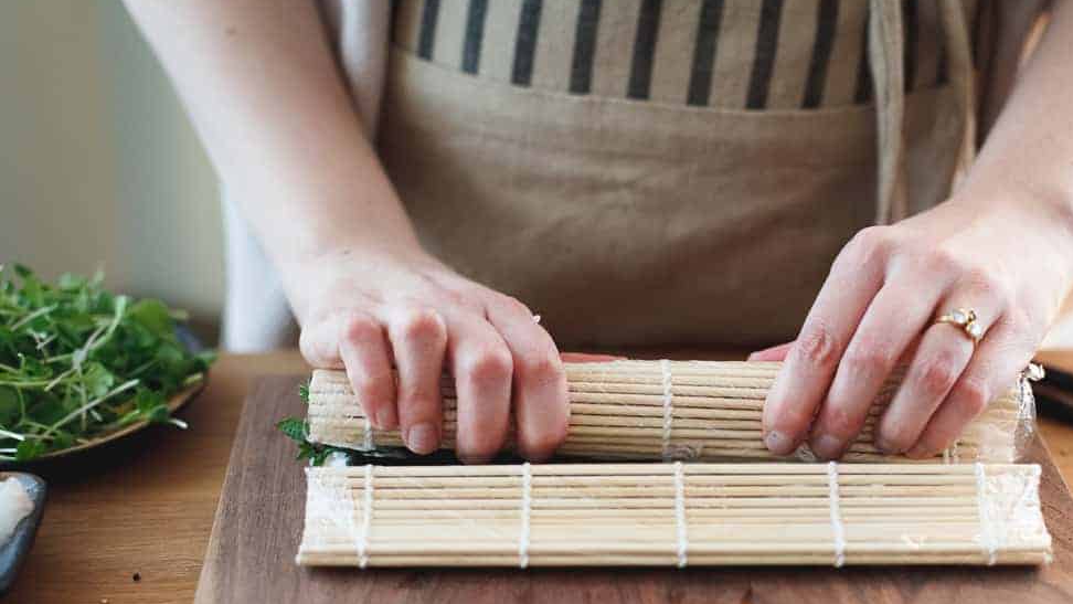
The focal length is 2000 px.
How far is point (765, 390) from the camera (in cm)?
66.3
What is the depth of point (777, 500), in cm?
63.8
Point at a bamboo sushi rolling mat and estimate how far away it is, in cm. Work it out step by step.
Location: (669, 516)
Endpoints: (308, 516), (1037, 516)
Size in pixels = 1037 - 308 = 729 px
Real size: about 23.0 cm
Distance from the camera = focal length * real size / size in pixels = 2000 * 23.0 / 729 = 63.1 cm
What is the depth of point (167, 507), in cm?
68.6
